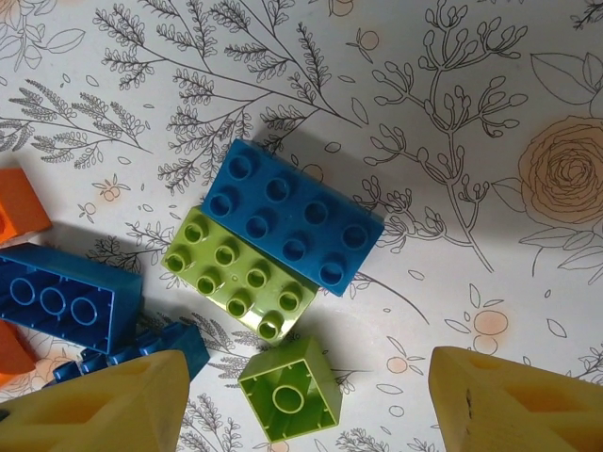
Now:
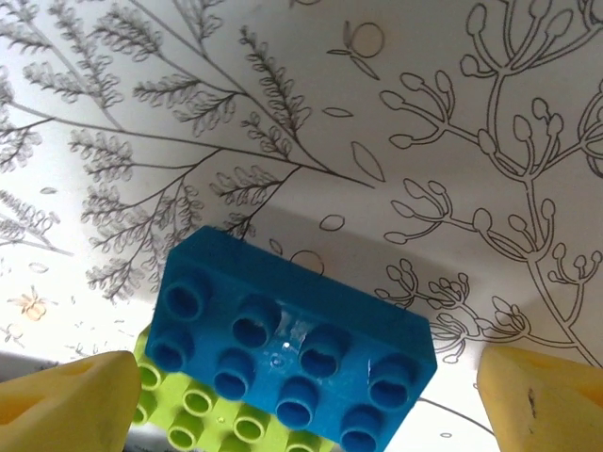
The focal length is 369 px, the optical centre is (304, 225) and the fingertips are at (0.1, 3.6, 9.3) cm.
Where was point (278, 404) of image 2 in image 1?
[284, 243]
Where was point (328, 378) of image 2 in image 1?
[318, 225]
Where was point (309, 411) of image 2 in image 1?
[303, 248]
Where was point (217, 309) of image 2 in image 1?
[259, 175]
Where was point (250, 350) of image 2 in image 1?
[274, 204]
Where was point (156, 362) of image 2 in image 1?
[210, 211]
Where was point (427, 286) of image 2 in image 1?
[386, 196]
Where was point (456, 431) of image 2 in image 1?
[393, 307]
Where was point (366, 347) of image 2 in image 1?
[345, 213]
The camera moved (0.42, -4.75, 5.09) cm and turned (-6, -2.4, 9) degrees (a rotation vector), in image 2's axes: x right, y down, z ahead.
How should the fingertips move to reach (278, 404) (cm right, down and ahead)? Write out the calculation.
Same point in image 1: (284, 243)
Lens distortion: small
Without the rotation = (284, 243) rotated by (6, 2.4, -9) degrees = (299, 206)
Parallax in y = 206 - 404 = -198 px
Pixels from centre = 206 - 225 = -19 px
Depth = (focal length * move down - pixels from centre * move ahead) / parallax = (369 * (-4.75) - (-19) * 5.09) / (-198) = (-1752.75 - (-96.71)) / (-198) = -1656.04 / (-198) = 8.4 cm
Right of the camera = (x - centre x) * depth / focal length = (278 - 304) * 8.4 / 369 = -0.6 cm
Down from the camera = (y - centre y) * depth / focal length = (404 - 225) * 8.4 / 369 = 4.1 cm
From the fingertips = (right, down, depth) - fingertips = (-0.6, 4.1, 8.4) - (0.1, 3.6, 9.3) = (-0.7, 0.5, -0.9) cm
If I closed now, would that point be between the fingertips? yes
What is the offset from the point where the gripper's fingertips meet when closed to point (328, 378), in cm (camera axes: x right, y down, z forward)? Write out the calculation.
Same point in image 1: (318, 225)
Lens distortion: small
Without the rotation = (318, 225) rotated by (6, 2.4, -9) degrees = (330, 183)
Parallax in y = 183 - 378 = -195 px
Pixels from centre = 183 - 225 = -42 px
Depth = (focal length * move down - pixels from centre * move ahead) / parallax = (369 * (-4.75) - (-42) * 5.09) / (-195) = (-1752.75 - (-213.78)) / (-195) = -1538.97 / (-195) = 7.9 cm
Right of the camera = (x - centre x) * depth / focal length = (328 - 304) * 7.9 / 369 = 0.5 cm
Down from the camera = (y - centre y) * depth / focal length = (378 - 225) * 7.9 / 369 = 3.3 cm
From the fingertips = (right, down, depth) - fingertips = (0.5, 3.3, 7.9) - (0.1, 3.6, 9.3) = (0.4, -0.3, -1.4) cm
If I closed now, would that point be between the fingertips? yes
